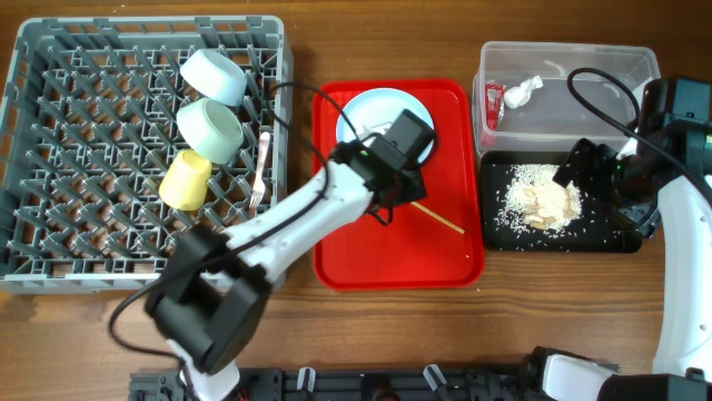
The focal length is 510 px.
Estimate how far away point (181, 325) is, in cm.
46.1
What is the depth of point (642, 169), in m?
0.51
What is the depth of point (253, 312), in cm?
43.1
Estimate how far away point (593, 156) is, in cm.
64.4
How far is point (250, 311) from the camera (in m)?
0.43
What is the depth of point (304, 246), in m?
0.51
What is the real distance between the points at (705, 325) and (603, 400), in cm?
12.3
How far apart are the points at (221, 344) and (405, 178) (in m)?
0.40
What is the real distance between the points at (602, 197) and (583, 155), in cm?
6.3
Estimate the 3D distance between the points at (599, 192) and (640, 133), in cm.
9.8
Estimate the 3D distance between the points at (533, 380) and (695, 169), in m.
0.39
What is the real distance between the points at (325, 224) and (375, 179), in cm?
8.7
